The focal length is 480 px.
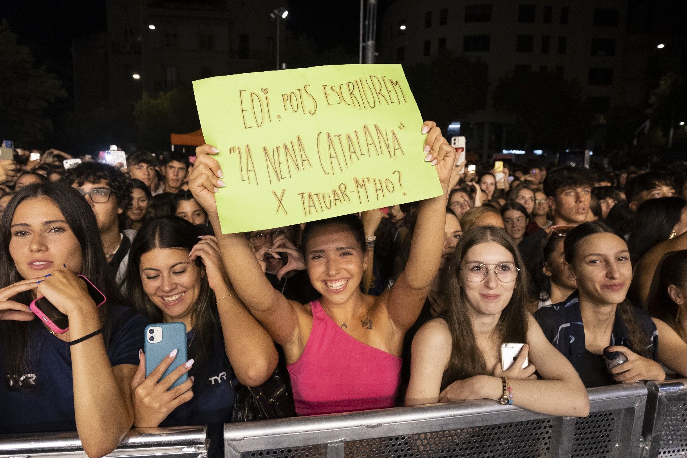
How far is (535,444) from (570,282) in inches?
71.5

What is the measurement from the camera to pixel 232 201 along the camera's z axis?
1.76 metres

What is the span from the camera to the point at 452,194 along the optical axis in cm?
547

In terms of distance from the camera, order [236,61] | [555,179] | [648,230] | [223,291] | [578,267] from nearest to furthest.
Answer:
1. [223,291]
2. [578,267]
3. [648,230]
4. [555,179]
5. [236,61]

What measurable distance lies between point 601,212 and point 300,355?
15.0 ft

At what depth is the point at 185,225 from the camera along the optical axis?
101 inches

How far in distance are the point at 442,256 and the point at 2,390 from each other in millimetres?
2575

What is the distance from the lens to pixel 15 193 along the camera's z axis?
81.7 inches

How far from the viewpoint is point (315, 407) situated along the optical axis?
7.14 feet

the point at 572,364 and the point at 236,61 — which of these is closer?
the point at 572,364

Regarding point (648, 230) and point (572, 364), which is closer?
point (572, 364)

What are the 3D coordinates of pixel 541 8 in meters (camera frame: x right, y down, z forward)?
(20.07, -22.32, 49.03)

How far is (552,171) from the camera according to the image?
5.56 metres

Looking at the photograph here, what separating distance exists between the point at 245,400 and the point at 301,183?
110cm

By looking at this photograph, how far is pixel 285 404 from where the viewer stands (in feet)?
7.55

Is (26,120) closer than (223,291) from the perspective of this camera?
No

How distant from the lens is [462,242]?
2.41 metres

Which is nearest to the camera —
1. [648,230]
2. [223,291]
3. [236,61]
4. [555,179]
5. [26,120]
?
[223,291]

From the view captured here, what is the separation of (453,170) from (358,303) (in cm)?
81

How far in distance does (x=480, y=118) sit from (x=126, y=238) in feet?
159

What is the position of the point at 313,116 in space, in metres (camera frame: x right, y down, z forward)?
(-0.12, -0.44, 1.89)

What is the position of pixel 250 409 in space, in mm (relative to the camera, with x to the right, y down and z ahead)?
(-433, 841, 2252)

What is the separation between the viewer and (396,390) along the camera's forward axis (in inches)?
90.2
